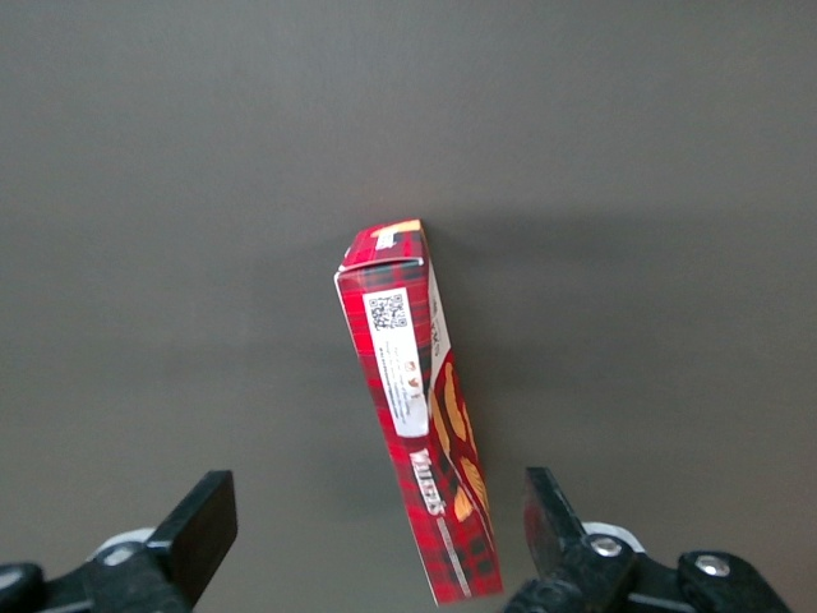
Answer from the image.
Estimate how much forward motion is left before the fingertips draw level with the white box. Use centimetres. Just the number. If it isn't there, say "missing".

missing

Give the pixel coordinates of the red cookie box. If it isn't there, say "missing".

[415, 409]

